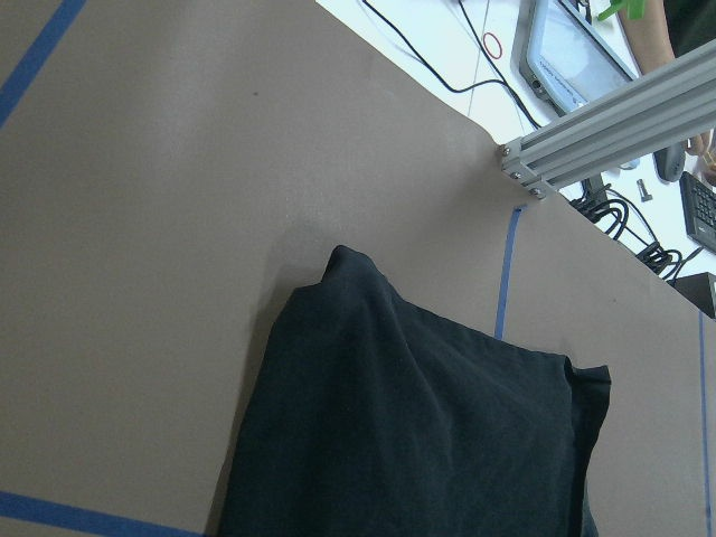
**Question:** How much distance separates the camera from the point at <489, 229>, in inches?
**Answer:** 19.5in

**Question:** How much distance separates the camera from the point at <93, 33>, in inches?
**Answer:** 12.4in

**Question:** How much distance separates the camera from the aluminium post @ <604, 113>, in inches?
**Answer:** 17.2in

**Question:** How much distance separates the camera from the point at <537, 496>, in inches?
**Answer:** 17.6in

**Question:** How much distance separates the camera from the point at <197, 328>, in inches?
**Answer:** 12.3in

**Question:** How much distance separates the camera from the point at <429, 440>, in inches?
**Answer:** 14.6in

